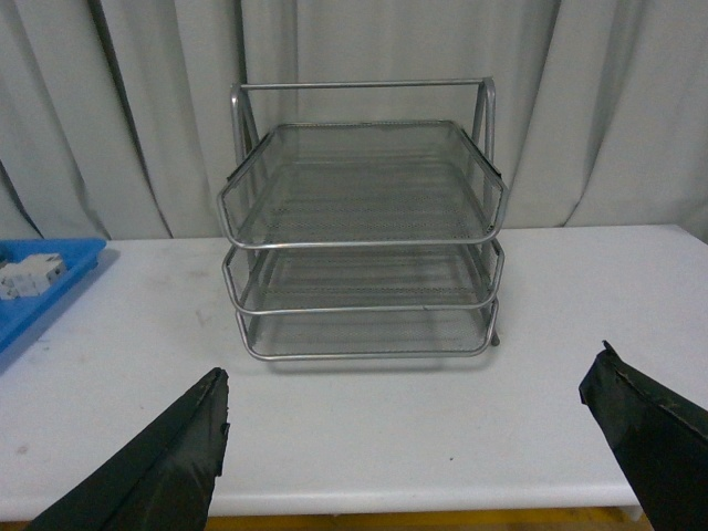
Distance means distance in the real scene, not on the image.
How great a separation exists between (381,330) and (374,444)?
0.159 m

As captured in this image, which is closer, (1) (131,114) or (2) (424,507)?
(2) (424,507)

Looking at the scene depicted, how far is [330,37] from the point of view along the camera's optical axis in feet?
1.854

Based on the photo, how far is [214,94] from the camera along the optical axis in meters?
0.591

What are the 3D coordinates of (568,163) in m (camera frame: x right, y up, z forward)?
(0.321, 0.162, 0.659)

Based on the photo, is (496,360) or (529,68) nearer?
(496,360)

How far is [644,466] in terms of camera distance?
0.272ft

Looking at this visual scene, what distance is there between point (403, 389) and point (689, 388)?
286 mm

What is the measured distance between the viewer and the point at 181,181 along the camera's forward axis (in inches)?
26.52

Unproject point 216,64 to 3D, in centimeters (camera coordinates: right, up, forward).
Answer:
(-18.0, 26.9, 57.1)

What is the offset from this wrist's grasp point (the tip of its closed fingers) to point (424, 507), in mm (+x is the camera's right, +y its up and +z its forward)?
(48, -165, 248)

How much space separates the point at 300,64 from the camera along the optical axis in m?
0.583

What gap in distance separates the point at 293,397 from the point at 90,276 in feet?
1.347

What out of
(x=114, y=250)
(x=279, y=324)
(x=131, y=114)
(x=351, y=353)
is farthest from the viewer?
(x=114, y=250)

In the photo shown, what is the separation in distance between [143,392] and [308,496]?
216mm

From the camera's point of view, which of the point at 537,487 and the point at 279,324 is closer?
the point at 537,487

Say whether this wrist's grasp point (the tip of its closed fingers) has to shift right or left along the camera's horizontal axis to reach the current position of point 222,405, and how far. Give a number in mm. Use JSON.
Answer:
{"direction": "left", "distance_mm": 37}

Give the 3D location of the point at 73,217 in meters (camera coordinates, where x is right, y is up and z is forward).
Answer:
(-0.448, 0.085, 0.696)

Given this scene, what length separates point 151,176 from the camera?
0.660 meters

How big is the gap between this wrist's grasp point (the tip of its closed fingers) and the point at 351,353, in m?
0.378

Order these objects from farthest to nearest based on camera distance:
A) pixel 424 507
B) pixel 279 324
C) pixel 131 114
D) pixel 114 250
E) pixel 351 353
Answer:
pixel 114 250
pixel 131 114
pixel 279 324
pixel 351 353
pixel 424 507

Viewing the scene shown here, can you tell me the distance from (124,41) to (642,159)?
2.402 feet

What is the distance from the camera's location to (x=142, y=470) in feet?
0.224

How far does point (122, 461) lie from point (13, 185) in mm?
781

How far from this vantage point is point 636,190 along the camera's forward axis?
0.680 metres

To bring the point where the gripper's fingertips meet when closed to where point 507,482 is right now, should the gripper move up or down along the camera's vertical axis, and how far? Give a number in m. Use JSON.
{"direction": "down", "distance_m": 0.149}

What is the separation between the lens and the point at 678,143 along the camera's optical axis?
25.01 inches
